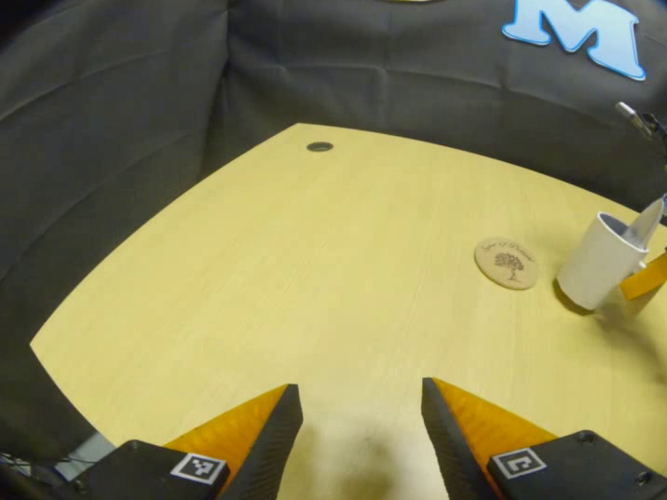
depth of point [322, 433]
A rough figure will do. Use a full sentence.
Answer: The camera depth at point [322, 433] is 22 centimetres.
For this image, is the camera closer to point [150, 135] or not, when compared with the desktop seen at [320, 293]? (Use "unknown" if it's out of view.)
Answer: Nope.
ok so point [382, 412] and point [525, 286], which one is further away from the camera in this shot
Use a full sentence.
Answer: Between point [382, 412] and point [525, 286], the one lying at greater depth is point [525, 286].
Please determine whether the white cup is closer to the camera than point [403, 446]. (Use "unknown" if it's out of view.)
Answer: Nope.
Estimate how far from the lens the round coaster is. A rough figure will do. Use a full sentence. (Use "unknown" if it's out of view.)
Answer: From where the picture was taken, the round coaster is about 37 centimetres away.
